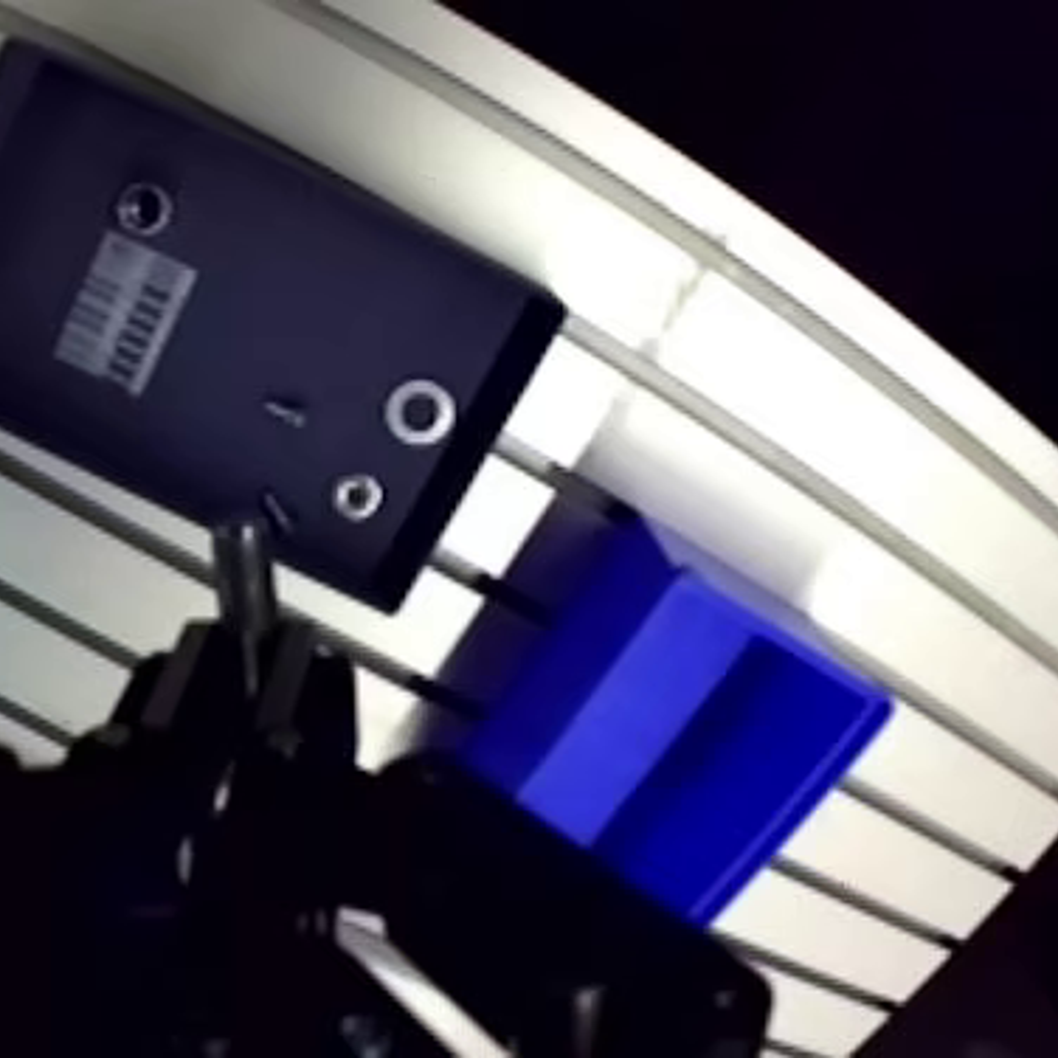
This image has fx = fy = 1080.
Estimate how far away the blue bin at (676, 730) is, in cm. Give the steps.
True span ≈ 11.7 cm
Edges: (549, 634), (802, 817)
Span in the image = sqrt((802 - 549)^2 + (817 - 634)^2) = 312 px
Depth = focal length * true span / span in the image = 1080 * 11.7 / 312 = 40.5 cm
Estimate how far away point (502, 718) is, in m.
0.411
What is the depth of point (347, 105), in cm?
34.4
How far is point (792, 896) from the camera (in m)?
0.480
